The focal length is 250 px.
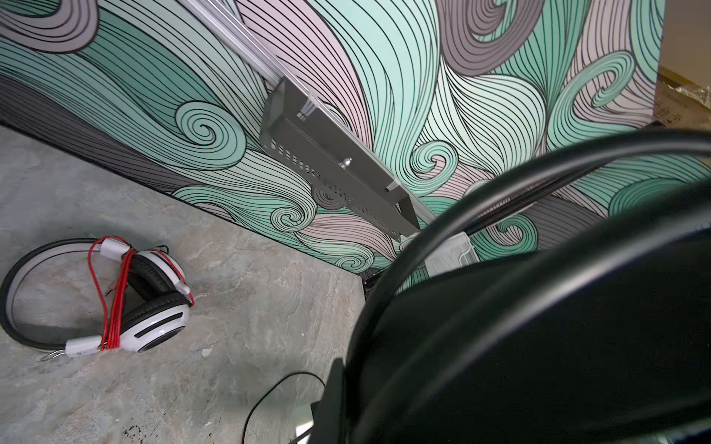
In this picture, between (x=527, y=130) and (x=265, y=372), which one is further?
(x=527, y=130)

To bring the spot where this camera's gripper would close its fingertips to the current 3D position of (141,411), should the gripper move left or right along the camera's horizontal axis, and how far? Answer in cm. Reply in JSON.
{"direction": "left", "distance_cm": 32.6}

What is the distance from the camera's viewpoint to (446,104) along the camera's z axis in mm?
533

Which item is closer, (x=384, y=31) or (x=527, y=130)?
(x=384, y=31)

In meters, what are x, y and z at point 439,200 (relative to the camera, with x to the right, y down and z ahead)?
(0.273, -0.079, 0.760)

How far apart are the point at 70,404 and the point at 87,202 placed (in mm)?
315

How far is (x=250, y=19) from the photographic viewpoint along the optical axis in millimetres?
388

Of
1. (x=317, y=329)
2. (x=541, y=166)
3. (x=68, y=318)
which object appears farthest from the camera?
(x=317, y=329)

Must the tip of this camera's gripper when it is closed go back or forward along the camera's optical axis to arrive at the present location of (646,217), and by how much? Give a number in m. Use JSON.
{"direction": "back", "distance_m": 0.051}

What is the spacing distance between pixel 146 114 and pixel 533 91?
0.786 m

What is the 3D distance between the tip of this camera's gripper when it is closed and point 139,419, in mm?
491

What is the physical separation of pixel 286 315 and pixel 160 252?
33.9cm

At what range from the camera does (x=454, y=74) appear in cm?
48.8

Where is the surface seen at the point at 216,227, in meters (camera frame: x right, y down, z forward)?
(-0.343, -0.002, 0.640)

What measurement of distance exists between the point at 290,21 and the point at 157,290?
1.508 feet

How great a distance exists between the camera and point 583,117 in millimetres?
599

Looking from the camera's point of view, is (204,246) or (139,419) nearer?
(139,419)

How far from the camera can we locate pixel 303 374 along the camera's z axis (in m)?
0.630

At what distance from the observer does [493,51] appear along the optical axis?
1.534ft

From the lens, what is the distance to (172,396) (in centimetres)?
42.6

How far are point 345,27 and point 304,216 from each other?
0.455 metres

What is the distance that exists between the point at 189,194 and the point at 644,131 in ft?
2.411

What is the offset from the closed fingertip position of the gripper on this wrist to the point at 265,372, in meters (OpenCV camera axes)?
(-0.189, 0.252, 0.466)

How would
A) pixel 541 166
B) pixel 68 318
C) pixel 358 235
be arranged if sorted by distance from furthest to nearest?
pixel 358 235 > pixel 68 318 > pixel 541 166

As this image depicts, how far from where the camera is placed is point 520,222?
77.5 cm

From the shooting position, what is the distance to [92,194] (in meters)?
0.474

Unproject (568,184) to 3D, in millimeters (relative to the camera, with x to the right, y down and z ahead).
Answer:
(633, -120, 722)
